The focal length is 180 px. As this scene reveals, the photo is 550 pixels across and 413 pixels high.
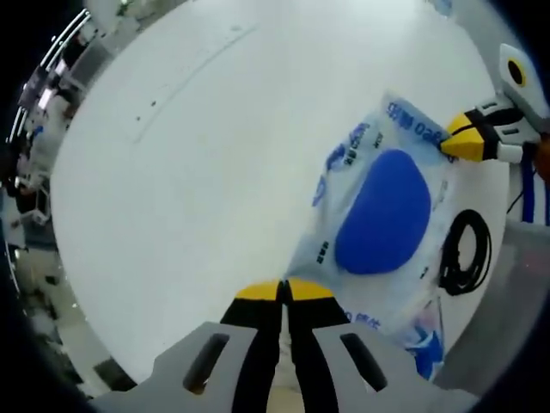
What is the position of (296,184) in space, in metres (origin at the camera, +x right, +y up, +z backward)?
(0.011, 0.015, -0.151)

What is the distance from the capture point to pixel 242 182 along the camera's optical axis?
0.15m

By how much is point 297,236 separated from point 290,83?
0.511 ft

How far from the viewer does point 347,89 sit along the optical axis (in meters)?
0.16

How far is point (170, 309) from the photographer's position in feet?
0.48

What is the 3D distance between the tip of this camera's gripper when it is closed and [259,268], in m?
0.03

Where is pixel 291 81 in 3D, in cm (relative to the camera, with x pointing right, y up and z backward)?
(1.0, 13.0, -16.6)

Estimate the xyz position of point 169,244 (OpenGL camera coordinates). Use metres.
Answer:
(-0.113, -0.042, -0.154)

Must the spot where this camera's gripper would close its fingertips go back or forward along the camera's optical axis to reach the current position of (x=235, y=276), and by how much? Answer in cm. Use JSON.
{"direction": "forward", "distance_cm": 2.1}

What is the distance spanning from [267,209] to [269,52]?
0.656ft

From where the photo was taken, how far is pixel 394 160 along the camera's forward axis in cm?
13.5

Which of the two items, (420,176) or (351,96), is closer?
(420,176)

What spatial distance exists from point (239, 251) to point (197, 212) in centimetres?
5.3

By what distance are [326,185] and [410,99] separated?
6.44 inches

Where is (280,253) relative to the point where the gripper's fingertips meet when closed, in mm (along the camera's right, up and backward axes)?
(1, 9, -19)

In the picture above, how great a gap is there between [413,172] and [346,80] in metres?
0.12

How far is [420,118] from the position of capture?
4.95 inches

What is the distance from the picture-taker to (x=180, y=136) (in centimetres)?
16.8

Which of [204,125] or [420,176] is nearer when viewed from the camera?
[420,176]

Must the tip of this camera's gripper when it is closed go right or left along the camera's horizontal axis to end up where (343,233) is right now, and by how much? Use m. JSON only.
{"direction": "right", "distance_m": 0.049}

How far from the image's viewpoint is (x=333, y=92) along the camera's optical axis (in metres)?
0.16

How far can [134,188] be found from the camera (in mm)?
166

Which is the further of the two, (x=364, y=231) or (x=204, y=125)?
(x=204, y=125)

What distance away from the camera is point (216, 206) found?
0.507ft

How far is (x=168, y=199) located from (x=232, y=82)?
148 mm
